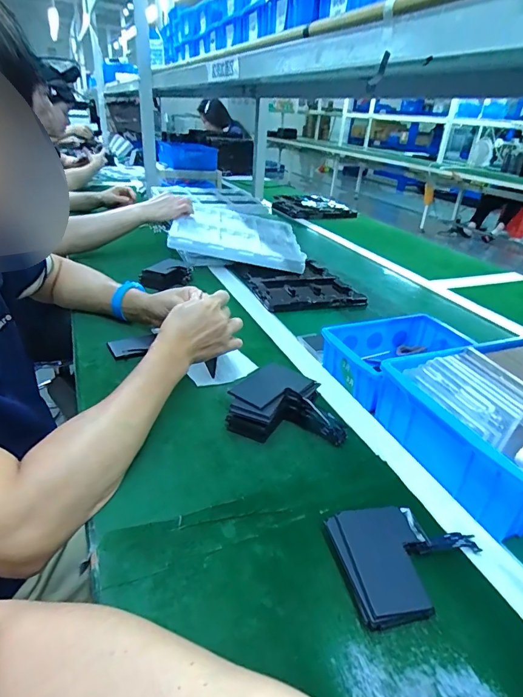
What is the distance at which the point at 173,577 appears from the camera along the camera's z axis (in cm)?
32.6

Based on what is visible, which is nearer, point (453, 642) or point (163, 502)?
point (453, 642)

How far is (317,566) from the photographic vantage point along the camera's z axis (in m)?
0.344

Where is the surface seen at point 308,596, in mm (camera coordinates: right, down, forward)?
(36, 193, 322)

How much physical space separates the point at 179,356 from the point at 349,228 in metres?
1.305

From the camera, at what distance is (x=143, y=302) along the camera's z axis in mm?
649

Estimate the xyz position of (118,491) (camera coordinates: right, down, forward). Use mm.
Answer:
(-136, 135, 394)

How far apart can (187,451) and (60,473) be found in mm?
135

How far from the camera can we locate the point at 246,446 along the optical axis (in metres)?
0.463

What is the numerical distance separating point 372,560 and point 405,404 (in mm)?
189

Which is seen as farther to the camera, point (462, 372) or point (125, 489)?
point (462, 372)

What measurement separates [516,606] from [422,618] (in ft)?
0.266

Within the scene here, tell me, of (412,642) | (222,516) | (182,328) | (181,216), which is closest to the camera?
(412,642)

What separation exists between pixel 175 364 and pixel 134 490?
0.464 ft

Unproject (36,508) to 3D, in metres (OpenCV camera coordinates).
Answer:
(-0.176, 0.126, 0.325)

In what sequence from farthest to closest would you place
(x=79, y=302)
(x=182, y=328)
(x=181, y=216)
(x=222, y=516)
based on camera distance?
(x=181, y=216)
(x=79, y=302)
(x=182, y=328)
(x=222, y=516)

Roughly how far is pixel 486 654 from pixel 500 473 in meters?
0.136

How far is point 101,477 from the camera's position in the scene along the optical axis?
1.205ft

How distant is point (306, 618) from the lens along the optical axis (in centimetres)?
30.7

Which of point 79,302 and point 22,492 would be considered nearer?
point 22,492

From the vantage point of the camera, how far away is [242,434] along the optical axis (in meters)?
0.469

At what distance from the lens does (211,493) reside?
1.313ft

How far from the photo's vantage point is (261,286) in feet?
3.041
